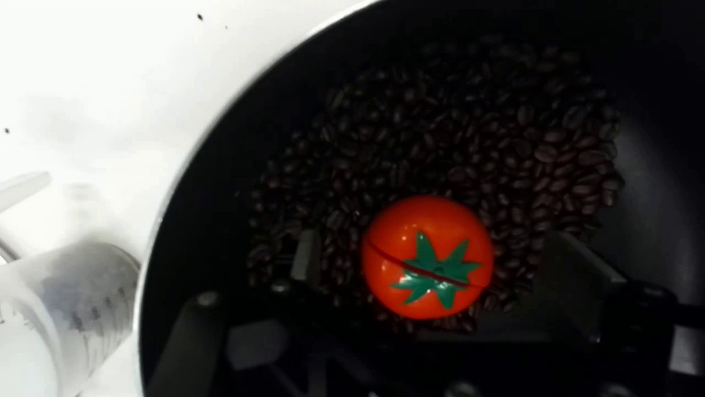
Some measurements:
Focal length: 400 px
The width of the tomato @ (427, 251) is 6.2 centimetres.
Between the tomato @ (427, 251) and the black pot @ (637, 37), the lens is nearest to the black pot.
